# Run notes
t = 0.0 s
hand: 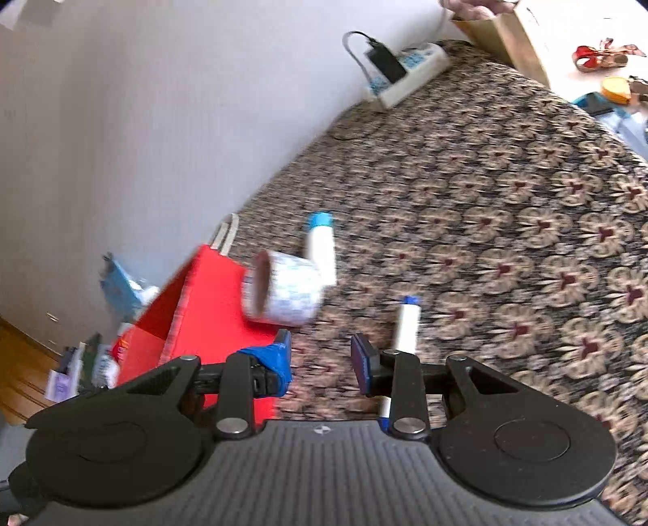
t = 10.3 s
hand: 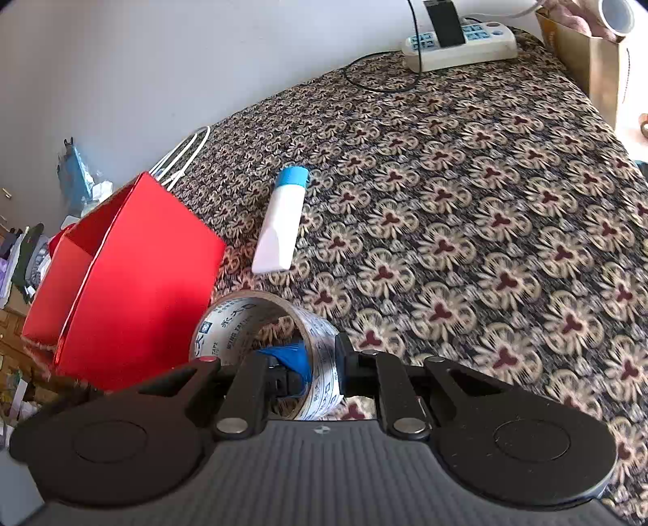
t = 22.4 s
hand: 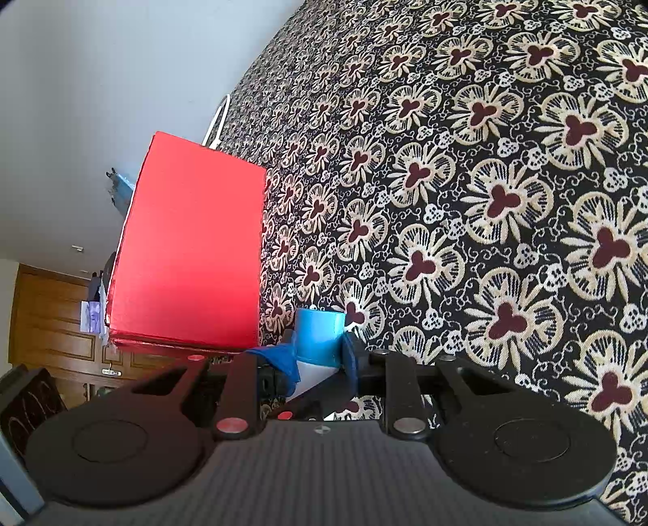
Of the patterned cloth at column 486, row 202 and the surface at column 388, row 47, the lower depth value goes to the patterned cloth at column 486, row 202.
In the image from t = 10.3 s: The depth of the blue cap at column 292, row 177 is 12 inches.
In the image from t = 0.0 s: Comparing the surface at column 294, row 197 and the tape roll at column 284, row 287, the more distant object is the surface at column 294, row 197.
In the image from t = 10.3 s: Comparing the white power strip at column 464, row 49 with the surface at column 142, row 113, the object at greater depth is the surface at column 142, row 113.
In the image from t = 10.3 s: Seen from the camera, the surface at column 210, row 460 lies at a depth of 2 inches.
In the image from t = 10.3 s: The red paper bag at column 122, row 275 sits 8 inches from the camera.
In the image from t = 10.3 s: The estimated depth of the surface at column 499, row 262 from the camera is 7 inches.
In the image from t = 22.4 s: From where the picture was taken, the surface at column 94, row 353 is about 75 inches away.
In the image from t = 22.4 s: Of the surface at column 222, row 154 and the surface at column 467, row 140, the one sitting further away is the surface at column 222, row 154.
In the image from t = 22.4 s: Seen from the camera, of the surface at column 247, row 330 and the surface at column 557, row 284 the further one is the surface at column 247, row 330.
